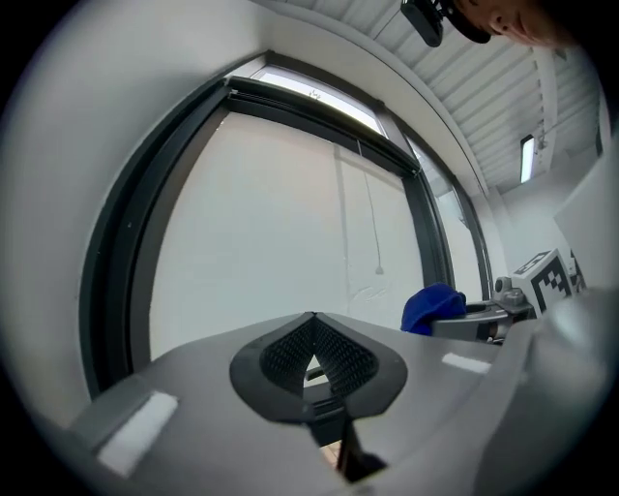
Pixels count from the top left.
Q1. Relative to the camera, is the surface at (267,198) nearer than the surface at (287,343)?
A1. no

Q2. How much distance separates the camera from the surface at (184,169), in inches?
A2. 8.9 inches

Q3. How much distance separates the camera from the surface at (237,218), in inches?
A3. 10.9 inches

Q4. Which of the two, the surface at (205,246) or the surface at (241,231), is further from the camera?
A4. the surface at (241,231)

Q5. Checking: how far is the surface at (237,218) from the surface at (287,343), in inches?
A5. 10.6 inches

